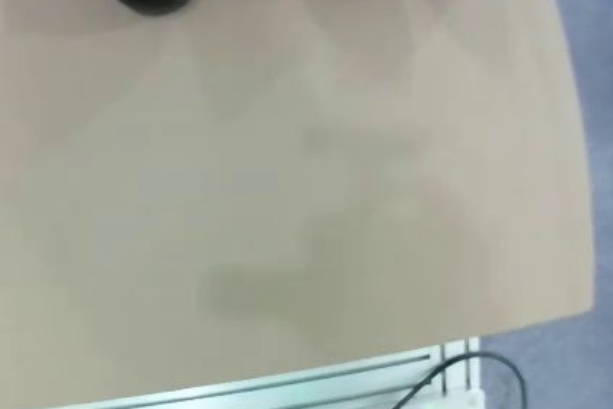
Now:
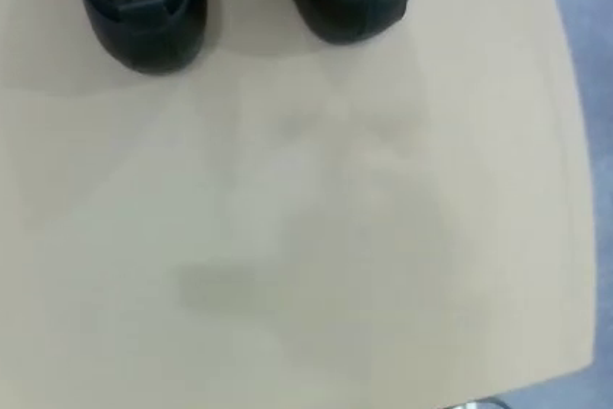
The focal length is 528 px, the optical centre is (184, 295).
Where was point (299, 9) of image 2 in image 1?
out of view
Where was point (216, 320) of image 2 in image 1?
[209, 247]
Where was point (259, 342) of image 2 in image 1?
[252, 270]
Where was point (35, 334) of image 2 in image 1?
[34, 261]
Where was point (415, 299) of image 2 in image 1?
[407, 230]
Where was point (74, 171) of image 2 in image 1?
[75, 104]
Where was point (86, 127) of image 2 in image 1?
[87, 64]
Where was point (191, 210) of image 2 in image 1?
[185, 139]
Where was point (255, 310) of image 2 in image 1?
[247, 237]
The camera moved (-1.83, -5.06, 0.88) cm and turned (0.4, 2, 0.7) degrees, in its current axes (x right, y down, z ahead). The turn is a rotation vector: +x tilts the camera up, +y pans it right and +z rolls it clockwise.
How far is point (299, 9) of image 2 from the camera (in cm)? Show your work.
Match in image 1: out of view, so can't triangulate
Depth ≈ 32.5 cm
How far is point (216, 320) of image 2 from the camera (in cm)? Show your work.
Match in image 1: (209, 247)
Lens distortion: small
Corrected for the turn = (209, 247) rotated by (-0.4, -2, -0.7) degrees = (190, 251)
Disparity in y = 251 − 320 = -69 px
Pixels from centre = 251 − 295 = -44 px
Depth = (focal length × move down − pixels from centre × move ahead) ÷ disparity = (528 × (-5.06) − (-44) × 0.88) ÷ (-69) = (-2671.68 − (-38.72)) ÷ (-69) = -2632.96 ÷ (-69) = 38.2 cm
